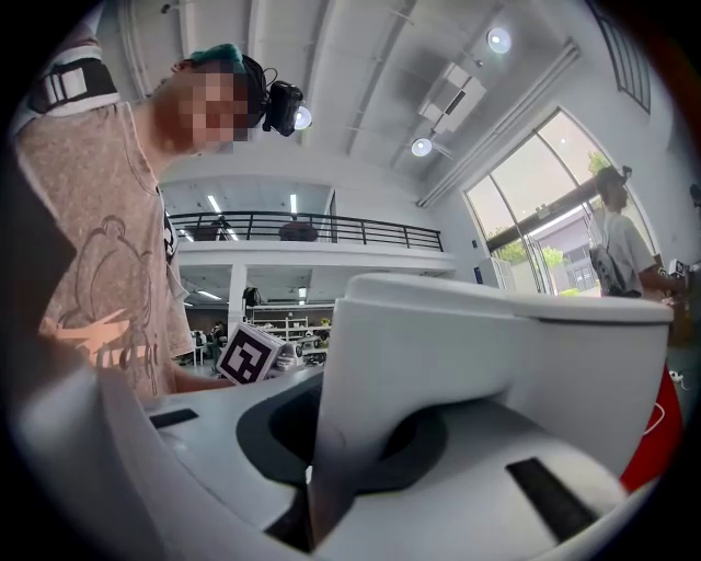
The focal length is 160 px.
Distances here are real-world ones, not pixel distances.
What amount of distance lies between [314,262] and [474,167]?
15.302ft

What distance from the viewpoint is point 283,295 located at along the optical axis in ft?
17.474

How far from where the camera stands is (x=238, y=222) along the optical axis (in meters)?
3.403

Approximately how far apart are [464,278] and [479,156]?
10.370 feet

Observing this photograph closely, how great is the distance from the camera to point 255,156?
345.8 centimetres

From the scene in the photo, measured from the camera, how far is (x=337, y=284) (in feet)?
16.337

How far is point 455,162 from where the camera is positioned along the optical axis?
11.440 feet

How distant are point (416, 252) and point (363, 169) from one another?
9.437 feet

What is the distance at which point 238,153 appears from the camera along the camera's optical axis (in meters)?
3.317

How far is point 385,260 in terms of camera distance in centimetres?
362.1

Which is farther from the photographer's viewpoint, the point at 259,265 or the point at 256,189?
the point at 256,189

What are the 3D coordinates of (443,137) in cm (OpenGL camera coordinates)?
(246.6, 380.8, -325.3)

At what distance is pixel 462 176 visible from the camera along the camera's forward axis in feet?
11.726

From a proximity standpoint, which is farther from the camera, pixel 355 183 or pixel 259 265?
pixel 355 183

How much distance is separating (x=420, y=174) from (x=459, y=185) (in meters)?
1.425

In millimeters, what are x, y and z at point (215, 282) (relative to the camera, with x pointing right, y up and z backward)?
(-3993, -66, -4079)

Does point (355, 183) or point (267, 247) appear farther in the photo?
point (355, 183)
